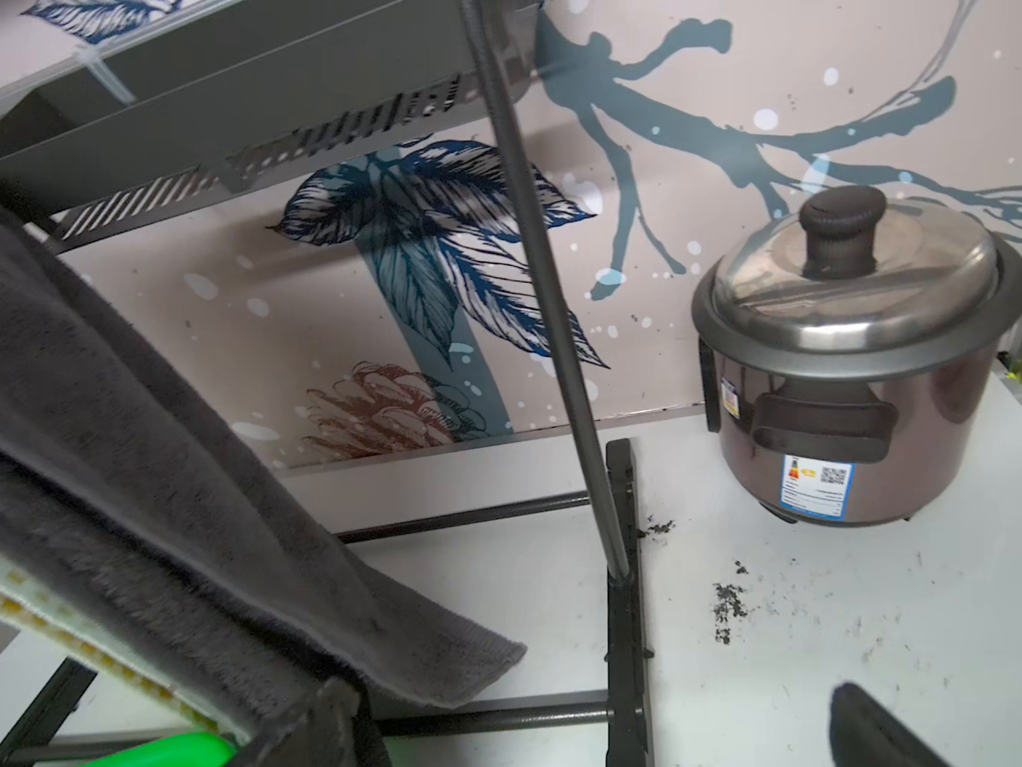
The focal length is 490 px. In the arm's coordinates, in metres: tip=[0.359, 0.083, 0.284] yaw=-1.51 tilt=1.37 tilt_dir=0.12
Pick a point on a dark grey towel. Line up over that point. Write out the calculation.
Dark grey towel: pixel (68, 403)
Spot straight below the gripper: below the image
Gap right in the image ≈ -0.188 m
Gap up in the image ≈ 0.101 m
Image right, in the arm's axes = (cos(yaw), sin(yaw)) = (cos(-1.51), sin(-1.51)) = (0.061, -0.998)
Image up, in the arm's axes = (-sin(yaw), cos(yaw)) = (0.998, 0.061)
Move = gap right · image right + gap up · image up = -0.188 · (0.061, -0.998) + 0.101 · (0.998, 0.061) = (0.089, 0.194) m
Goal = tip + move = (0.359, 0.083) + (0.089, 0.194) = (0.448, 0.277) m
Length of the move = √(0.089² + 0.194²) = 0.213 m
Lined up already (within 0.02 m)? 0.213 ≥ 0.02, so no
